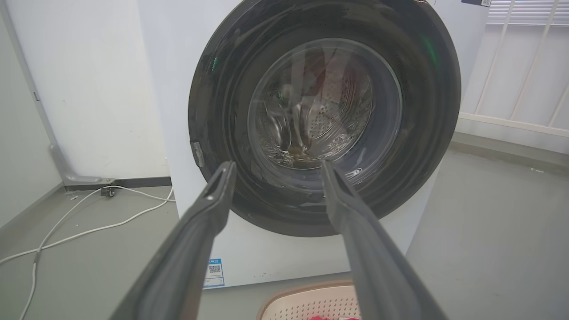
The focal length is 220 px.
Does the camera see pixel [310, 113] from a shorter distance than pixel [474, 255]?

yes

What's the length of the vector from pixel [310, 113] to pixel [447, 188] (m)?

0.954 meters

Find the distance between pixel [258, 110] and the camera. In m, please.

0.413 meters

